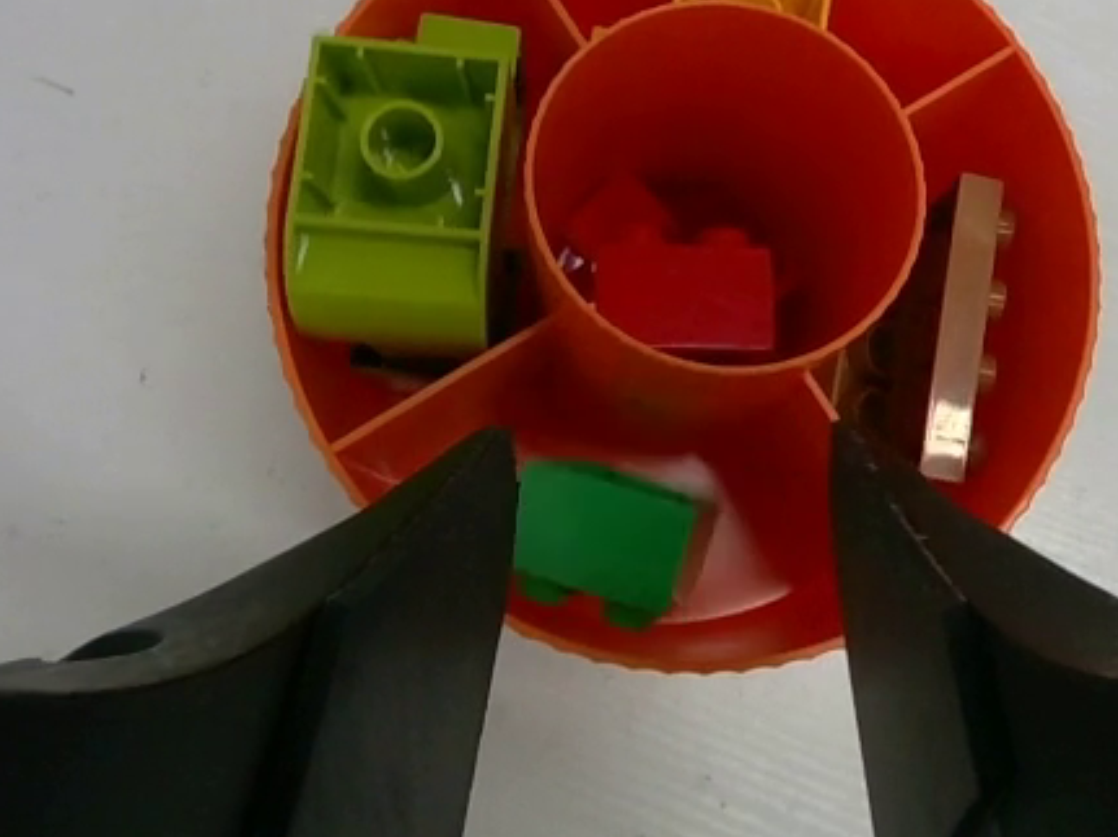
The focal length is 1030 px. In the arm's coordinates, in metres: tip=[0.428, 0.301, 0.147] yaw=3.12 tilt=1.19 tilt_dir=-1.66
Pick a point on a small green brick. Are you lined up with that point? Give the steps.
Small green brick: at (603, 532)
Going straight down, the gripper lands at: (648, 484)
Error right in the image ≈ -0.008 m
Error up in the image ≈ -0.009 m
Image right, in the arm's axes = (cos(yaw), sin(yaw)) = (cos(3.12), sin(3.12)) = (-1.000, 0.022)
Image up, in the arm's axes = (-sin(yaw), cos(yaw)) = (-0.022, -1.000)
Move = error right × image right + error up × image up = -0.008 × (-1.000, 0.022) + (-0.009) × (-0.022, -1.000) = (0.008, 0.009) m
New position = tip + move = (0.428, 0.301) + (0.008, 0.009) = (0.436, 0.310) m
Distance to move = √(0.008² + 0.009²) = 0.012 m
Lined up (within 0.02 m)? 0.012 < 0.02, so yes
